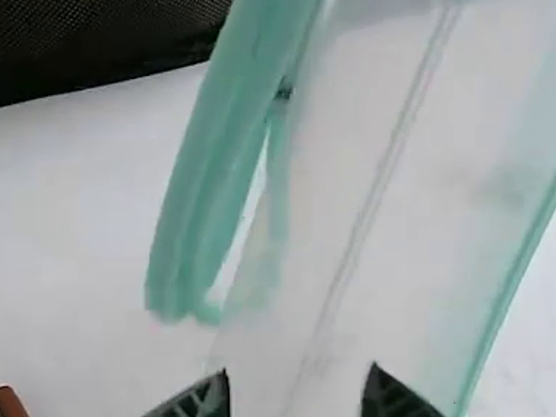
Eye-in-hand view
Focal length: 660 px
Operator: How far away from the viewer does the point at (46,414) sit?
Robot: 264mm.
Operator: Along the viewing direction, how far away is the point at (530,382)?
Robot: 262mm.
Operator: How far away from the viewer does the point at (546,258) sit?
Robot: 306mm.
